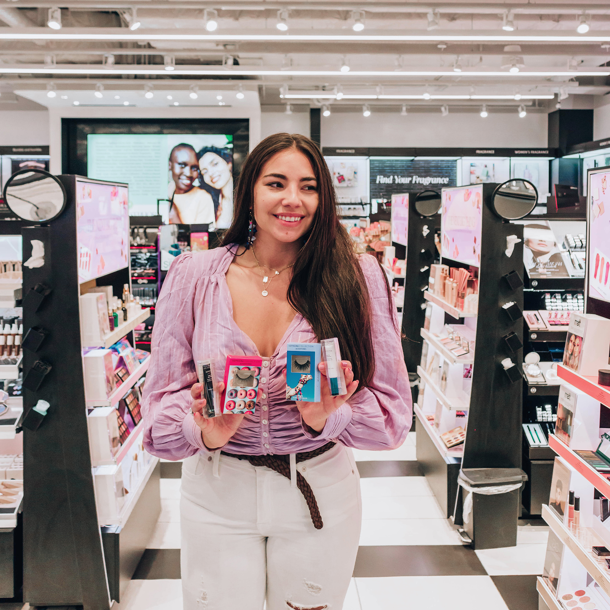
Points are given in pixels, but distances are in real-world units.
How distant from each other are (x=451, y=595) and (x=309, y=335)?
1.94 m

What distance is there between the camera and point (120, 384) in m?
2.55

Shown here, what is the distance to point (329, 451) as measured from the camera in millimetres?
1363

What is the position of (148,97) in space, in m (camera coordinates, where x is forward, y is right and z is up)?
(8.43, -2.40, 3.18)

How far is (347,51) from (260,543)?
7260mm

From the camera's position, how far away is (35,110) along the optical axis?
1031 cm

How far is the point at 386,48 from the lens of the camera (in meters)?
7.52

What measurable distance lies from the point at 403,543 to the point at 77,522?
1.71 metres

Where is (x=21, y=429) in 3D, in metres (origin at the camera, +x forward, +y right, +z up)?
(2.29, -1.18, -0.52)

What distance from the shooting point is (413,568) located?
2.80 metres

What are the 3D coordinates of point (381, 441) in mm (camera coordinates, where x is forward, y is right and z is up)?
(1322, 183, -327)

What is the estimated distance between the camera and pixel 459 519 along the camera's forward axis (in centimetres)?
314

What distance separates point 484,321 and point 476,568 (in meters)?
1.26

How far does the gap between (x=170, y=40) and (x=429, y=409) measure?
14.5 ft

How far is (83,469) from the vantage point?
2291 mm

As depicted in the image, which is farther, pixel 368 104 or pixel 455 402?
pixel 368 104

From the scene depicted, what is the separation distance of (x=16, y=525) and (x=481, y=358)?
237 cm

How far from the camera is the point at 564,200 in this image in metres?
8.28

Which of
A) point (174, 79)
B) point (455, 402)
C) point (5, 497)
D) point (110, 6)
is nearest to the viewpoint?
point (5, 497)

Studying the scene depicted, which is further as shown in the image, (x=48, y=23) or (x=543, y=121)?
(x=543, y=121)

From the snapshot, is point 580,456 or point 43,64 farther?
point 43,64

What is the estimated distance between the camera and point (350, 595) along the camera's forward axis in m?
2.58

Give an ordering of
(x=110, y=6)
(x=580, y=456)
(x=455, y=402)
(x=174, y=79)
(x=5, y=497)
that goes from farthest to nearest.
(x=174, y=79), (x=110, y=6), (x=455, y=402), (x=5, y=497), (x=580, y=456)
